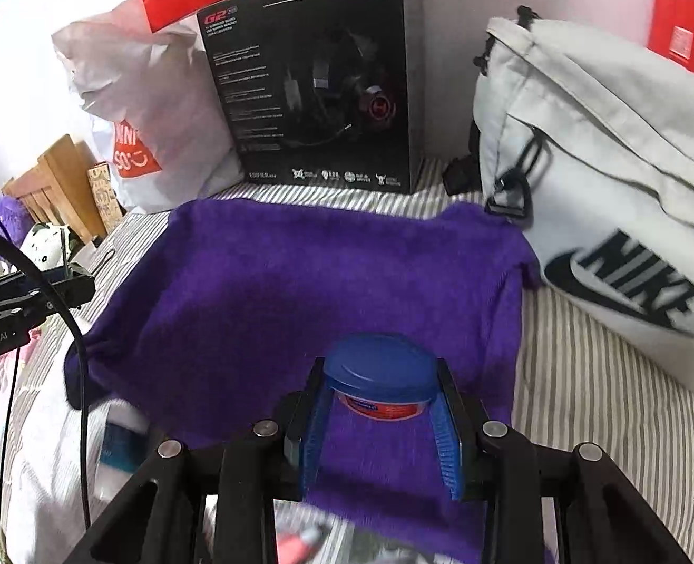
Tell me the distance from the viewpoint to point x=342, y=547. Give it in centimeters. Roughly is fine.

I'd estimate 14 cm.

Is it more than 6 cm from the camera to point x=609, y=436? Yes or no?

yes

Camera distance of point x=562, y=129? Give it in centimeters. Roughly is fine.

Estimated at 15 cm.

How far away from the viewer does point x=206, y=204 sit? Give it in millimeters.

Maybe 317 mm.

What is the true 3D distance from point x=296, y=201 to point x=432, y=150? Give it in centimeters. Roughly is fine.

18 cm or so.

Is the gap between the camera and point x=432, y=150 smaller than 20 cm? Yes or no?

no

